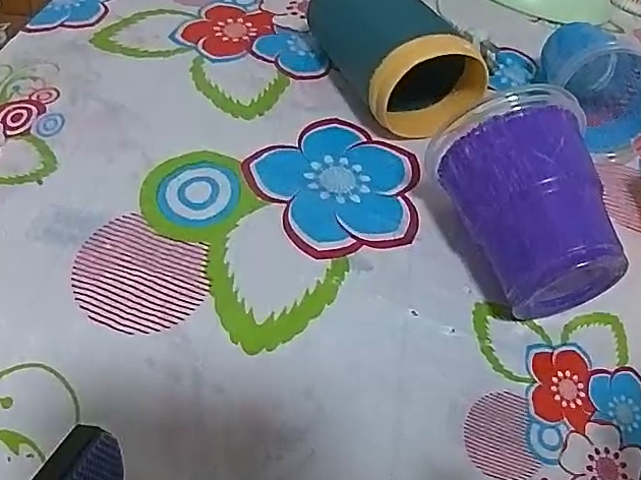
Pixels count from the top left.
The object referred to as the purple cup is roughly 0.093 m long.
